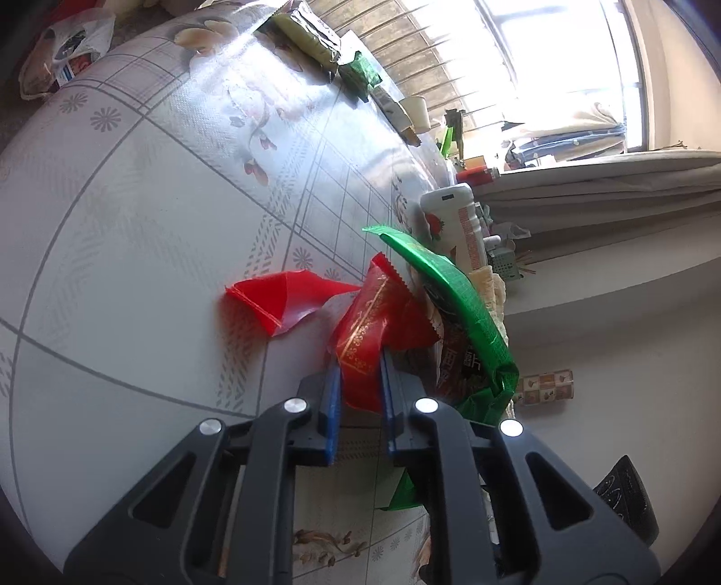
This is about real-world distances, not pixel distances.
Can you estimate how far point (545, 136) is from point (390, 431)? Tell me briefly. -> I get 78.2 inches.
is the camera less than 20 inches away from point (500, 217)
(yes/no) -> no
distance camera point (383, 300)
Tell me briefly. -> Its depth is about 5.3 inches.
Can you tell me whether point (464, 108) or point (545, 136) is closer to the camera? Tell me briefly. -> Point (545, 136) sits closer.
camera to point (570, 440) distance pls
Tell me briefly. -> 46.3 inches, roughly.
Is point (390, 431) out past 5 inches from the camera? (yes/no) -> no
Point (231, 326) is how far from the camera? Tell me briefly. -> About 4.4 inches.
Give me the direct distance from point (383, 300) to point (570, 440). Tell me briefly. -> They're about 76.1 inches apart.
